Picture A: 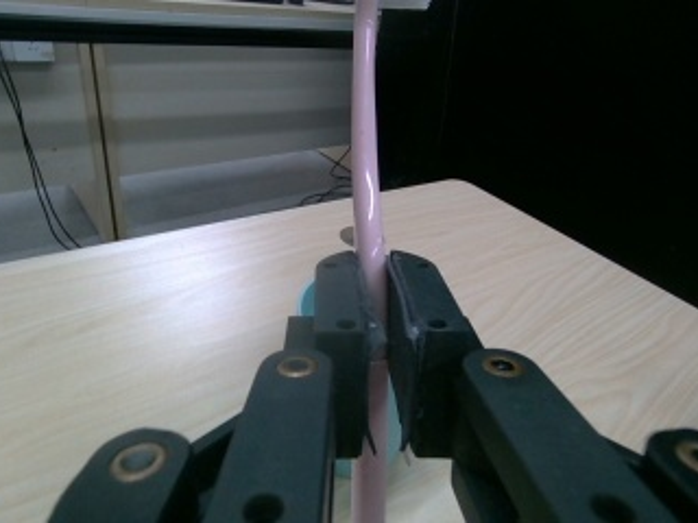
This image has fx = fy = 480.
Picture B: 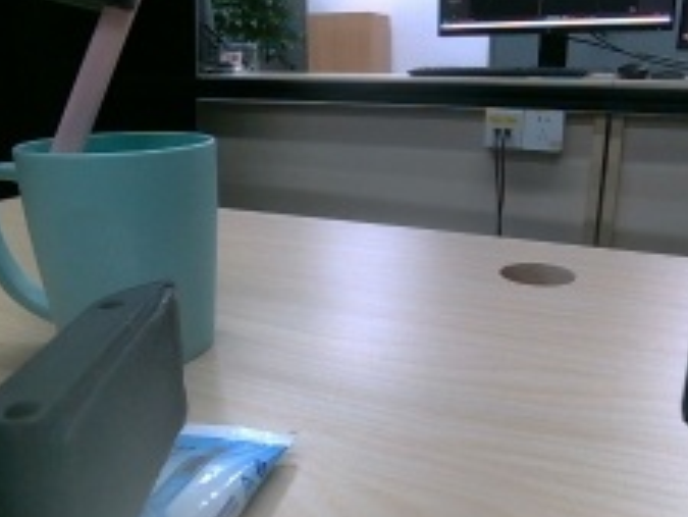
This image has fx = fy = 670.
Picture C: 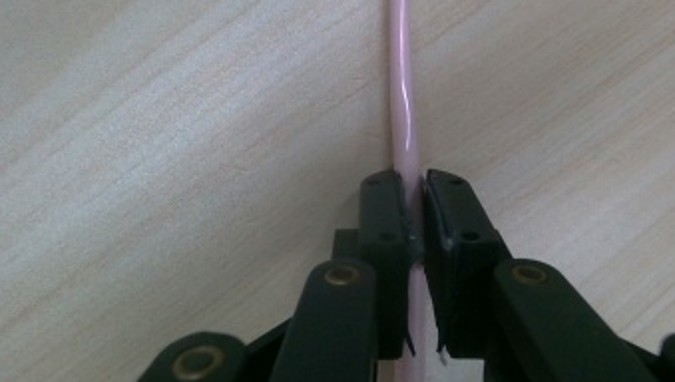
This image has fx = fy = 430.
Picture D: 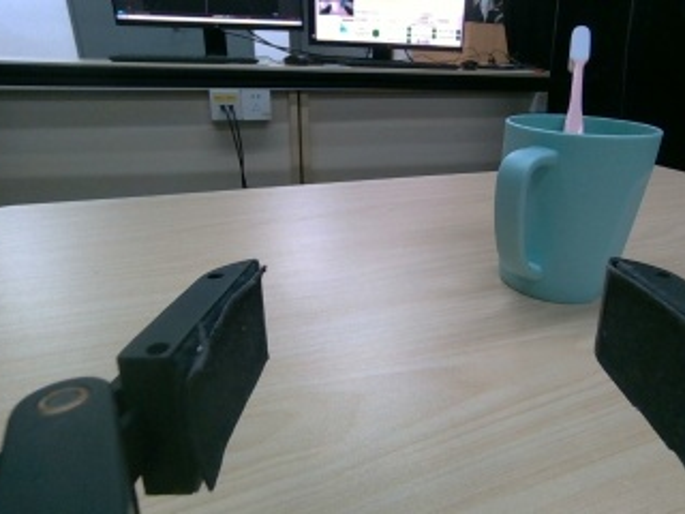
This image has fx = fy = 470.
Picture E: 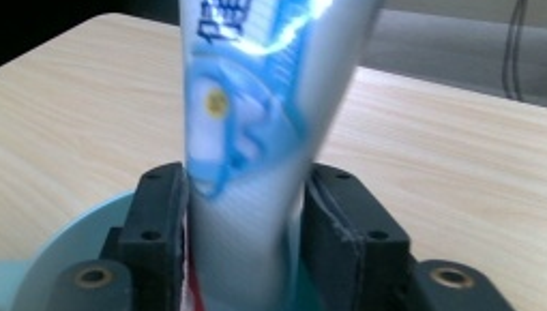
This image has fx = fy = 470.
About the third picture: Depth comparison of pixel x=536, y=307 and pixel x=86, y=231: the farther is pixel x=86, y=231.
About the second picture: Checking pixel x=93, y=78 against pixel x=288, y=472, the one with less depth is pixel x=288, y=472.
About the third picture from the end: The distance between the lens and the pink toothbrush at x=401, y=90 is 4.4 inches.
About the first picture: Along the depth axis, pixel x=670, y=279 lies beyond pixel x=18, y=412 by 29.5 inches.
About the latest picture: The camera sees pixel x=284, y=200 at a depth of 3.2 inches.
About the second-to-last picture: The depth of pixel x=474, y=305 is 10.6 inches.
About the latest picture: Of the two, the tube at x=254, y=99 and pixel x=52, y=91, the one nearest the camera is the tube at x=254, y=99.
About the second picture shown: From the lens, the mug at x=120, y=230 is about 11.0 inches away.
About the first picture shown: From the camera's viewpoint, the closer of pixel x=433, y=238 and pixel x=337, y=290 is pixel x=337, y=290.
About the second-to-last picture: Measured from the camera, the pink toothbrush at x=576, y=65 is 11.6 inches away.
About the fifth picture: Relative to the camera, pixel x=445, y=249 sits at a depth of 9.6 inches.
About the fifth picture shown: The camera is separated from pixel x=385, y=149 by 12.0 inches.
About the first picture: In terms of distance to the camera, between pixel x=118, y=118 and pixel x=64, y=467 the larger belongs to pixel x=118, y=118.
